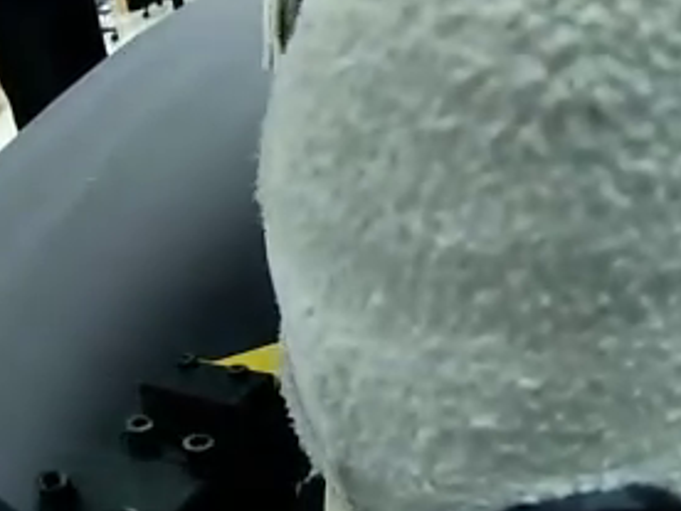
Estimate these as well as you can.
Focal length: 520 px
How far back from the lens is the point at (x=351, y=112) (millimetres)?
52 millimetres

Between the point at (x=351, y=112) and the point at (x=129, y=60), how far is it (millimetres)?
440 millimetres

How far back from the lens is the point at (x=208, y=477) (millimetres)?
71 millimetres

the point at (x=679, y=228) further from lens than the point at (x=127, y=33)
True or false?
False

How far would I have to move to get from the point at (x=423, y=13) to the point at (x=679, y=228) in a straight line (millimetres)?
33 millimetres

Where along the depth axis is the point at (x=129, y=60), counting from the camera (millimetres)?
417 millimetres

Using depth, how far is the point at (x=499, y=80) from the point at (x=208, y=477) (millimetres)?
66 millimetres

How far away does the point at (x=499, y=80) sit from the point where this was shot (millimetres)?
43 millimetres

